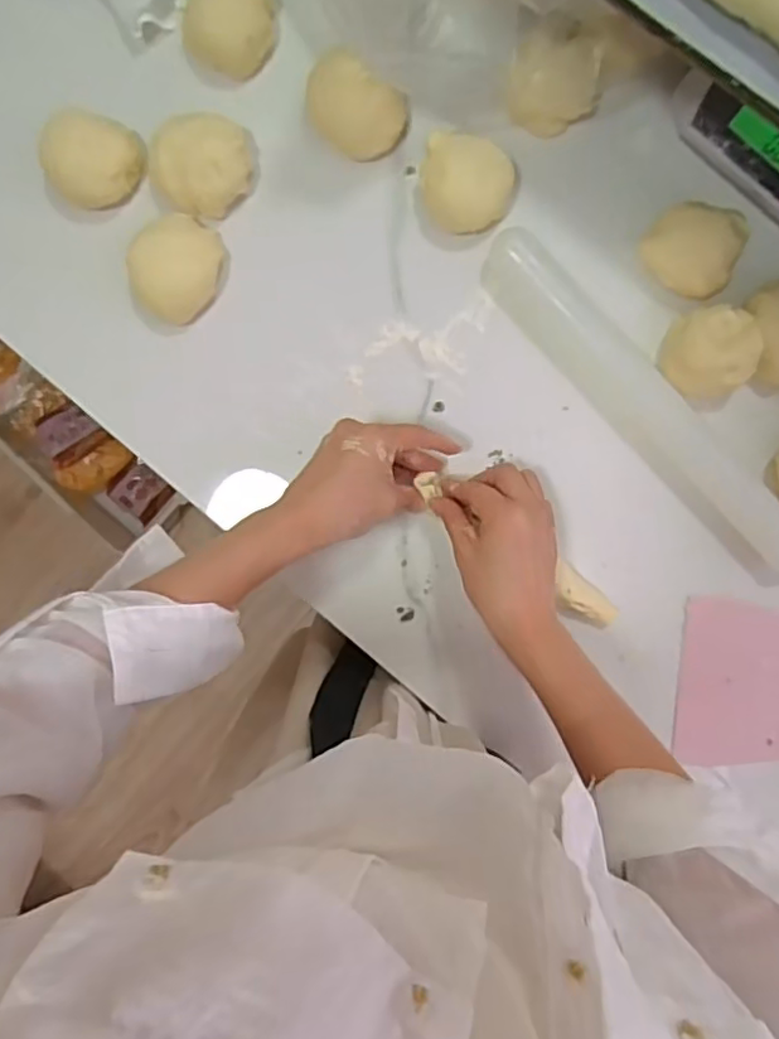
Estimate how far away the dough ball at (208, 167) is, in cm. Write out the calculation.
Edge pixels: (148, 167), (257, 167)
Real size ≈ 7.8 cm
Size in the image = 257 − 148 = 109 px
Focal length ≈ 710 px
Distance from the camera = focal length × real size / size in the image = 710 × 7.8 / 109 = 50.8 cm
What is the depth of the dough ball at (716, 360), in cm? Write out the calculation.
Edge pixels: (658, 353), (761, 353)
Real size ≈ 7.3 cm
Size in the image = 761 − 658 = 103 px
Distance from the camera = focal length × real size / size in the image = 710 × 7.3 / 103 = 50.3 cm
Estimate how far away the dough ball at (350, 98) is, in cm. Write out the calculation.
Edge pixels: (308, 74), (398, 144)
Real size ≈ 7.9 cm
Size in the image = √((398 − 308)² + (144 − 74)²) = 114 px
Distance from the camera = focal length × real size / size in the image = 710 × 7.9 / 114 = 49.2 cm
